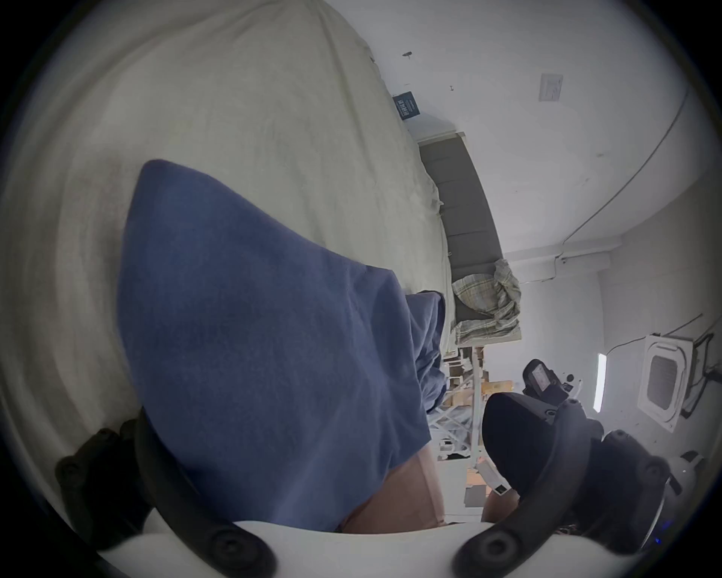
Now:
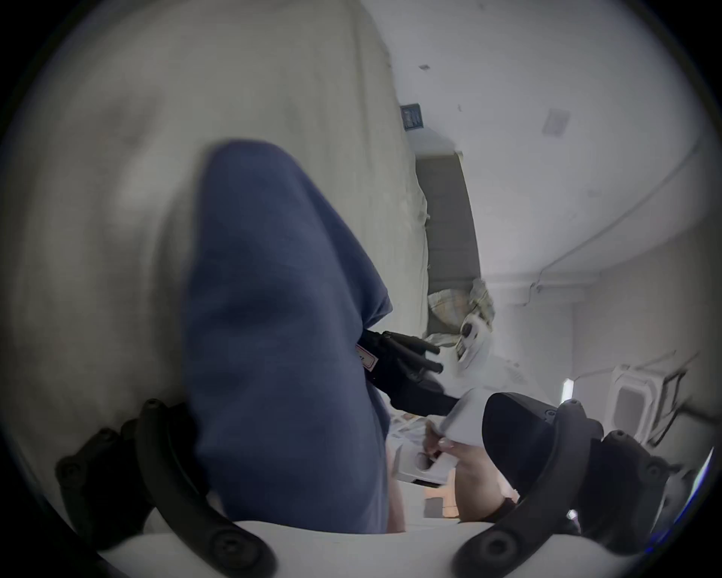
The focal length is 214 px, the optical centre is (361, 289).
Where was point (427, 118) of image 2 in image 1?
[422, 104]
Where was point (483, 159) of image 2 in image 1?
[486, 136]
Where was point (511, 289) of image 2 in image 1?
[537, 264]
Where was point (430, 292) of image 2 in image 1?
[454, 280]
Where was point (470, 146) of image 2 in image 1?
[471, 125]
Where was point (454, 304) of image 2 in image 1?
[479, 289]
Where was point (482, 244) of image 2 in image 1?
[500, 223]
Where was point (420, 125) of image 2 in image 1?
[416, 113]
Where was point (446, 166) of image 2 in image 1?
[450, 149]
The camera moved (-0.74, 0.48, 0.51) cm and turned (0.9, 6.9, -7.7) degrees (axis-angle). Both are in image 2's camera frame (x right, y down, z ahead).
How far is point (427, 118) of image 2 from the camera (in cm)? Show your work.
Same point in image 1: (422, 104)
Lens distortion: too large to triangulate
Depth ≈ 88.8 cm
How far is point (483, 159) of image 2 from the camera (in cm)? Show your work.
Same point in image 1: (486, 136)
Lens distortion: too large to triangulate
Depth ≈ 113.1 cm
